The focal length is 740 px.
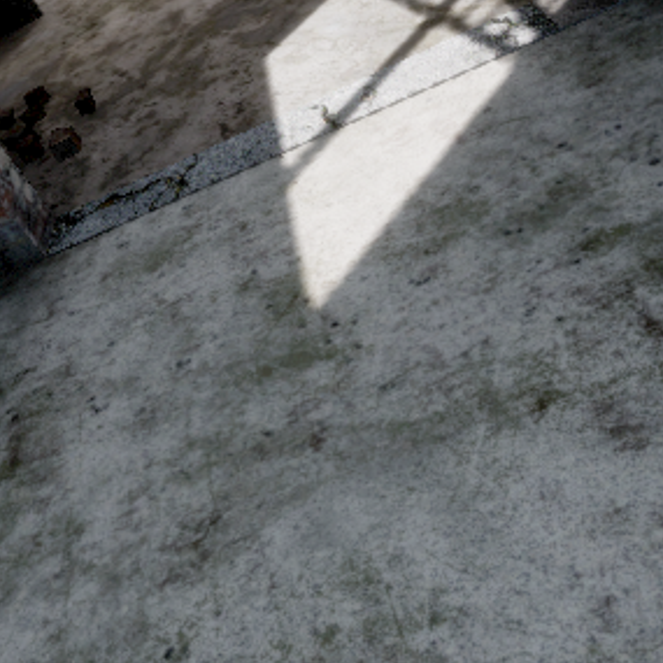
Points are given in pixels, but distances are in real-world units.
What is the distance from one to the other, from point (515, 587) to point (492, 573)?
5 cm

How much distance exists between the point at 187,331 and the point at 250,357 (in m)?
0.30

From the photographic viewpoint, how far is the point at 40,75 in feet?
16.0

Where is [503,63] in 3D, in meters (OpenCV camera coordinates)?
(0.62, -0.98, 2.67)

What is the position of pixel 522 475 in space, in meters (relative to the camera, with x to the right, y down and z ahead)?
(0.38, 0.28, 1.57)

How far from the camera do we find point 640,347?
65.8 inches

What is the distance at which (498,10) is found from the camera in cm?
294

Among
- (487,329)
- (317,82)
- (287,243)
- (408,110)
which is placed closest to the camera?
(487,329)

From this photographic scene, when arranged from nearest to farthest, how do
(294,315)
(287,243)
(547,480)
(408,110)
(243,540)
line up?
(547,480) → (243,540) → (294,315) → (287,243) → (408,110)

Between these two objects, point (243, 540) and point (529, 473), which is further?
point (243, 540)

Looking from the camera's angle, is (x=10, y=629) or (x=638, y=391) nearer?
(x=638, y=391)

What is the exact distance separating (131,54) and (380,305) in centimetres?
318

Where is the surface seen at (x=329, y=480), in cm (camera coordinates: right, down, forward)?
(-1, 33, 174)

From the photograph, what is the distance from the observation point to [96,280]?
273 centimetres

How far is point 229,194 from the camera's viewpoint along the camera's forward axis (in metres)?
2.79

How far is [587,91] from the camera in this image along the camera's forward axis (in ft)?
7.76

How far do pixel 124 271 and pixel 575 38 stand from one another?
182 centimetres

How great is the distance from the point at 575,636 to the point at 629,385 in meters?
0.53

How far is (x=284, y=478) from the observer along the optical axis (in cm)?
179

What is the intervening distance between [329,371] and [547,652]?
0.85 metres

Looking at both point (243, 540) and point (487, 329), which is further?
point (487, 329)

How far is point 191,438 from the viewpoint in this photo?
199cm

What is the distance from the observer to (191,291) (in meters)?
2.45
